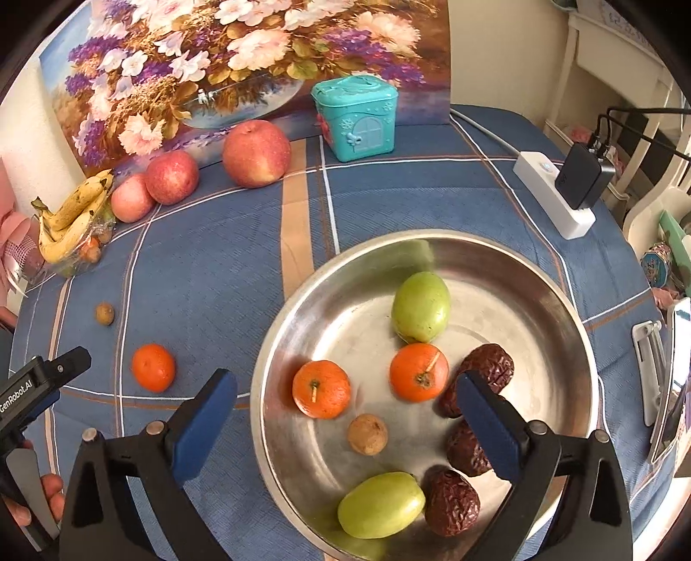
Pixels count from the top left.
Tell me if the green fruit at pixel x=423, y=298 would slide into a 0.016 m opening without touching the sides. No.
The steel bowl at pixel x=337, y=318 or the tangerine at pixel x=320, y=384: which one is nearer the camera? The tangerine.
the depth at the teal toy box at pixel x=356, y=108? 0.208 m.
